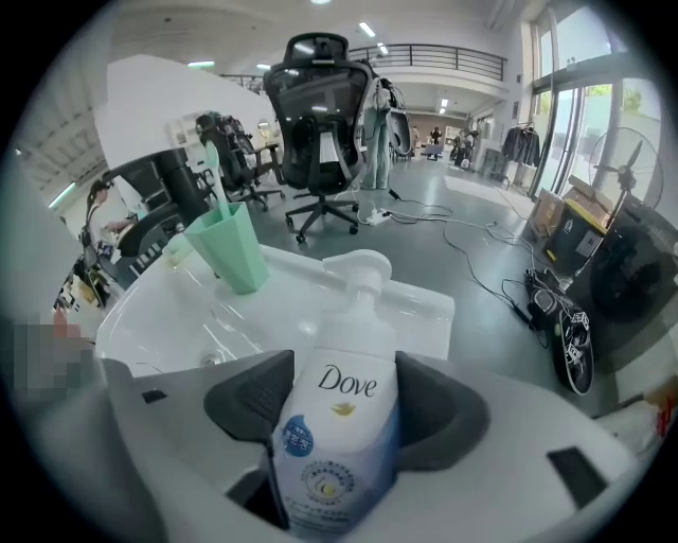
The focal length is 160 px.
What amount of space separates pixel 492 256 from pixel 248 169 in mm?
2461

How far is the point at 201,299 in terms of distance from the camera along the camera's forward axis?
0.673 ft

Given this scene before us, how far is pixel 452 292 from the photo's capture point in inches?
30.62

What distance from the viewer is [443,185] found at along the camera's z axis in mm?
2145

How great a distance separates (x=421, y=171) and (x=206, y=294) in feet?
12.689

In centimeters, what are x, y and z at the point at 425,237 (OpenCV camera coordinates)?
(61.3, -30.7, 113.4)

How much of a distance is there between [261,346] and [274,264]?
11.3 centimetres

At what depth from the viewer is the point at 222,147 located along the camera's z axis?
112.2 centimetres

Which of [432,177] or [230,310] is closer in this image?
[230,310]

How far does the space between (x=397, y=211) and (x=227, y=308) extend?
5.128 feet

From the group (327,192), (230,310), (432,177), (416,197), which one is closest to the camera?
(230,310)

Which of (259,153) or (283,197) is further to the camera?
(283,197)

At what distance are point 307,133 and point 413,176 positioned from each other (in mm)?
2438

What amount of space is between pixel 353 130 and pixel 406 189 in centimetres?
141.1

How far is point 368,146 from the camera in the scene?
4.953ft

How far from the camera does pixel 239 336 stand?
6.34 inches

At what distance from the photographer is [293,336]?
6.06 inches

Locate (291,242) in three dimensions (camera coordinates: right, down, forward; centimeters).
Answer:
(-40.2, -26.6, 117.6)

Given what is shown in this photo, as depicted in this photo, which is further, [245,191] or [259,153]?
[245,191]

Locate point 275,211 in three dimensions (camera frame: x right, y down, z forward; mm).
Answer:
(-755, -723, 1619)

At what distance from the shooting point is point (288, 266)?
212mm

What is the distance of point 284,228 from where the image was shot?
52.52 inches

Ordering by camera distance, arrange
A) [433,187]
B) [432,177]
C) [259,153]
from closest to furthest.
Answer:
[259,153] < [433,187] < [432,177]
